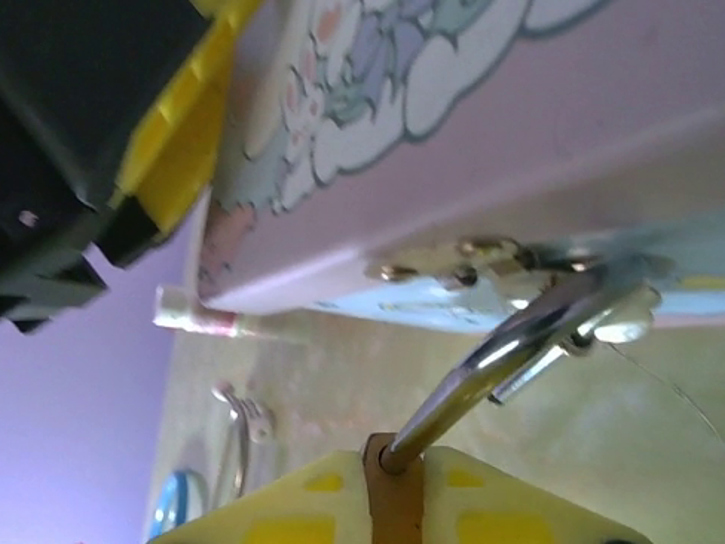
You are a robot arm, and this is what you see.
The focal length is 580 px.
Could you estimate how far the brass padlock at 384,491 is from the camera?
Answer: ~7.9 centimetres.
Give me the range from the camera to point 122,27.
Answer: ~9.5 centimetres.
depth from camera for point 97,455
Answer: ~61.7 centimetres.
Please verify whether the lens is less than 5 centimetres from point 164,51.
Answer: No.
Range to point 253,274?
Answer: ~9.6 centimetres.
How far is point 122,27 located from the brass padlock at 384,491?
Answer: ~8.3 centimetres.
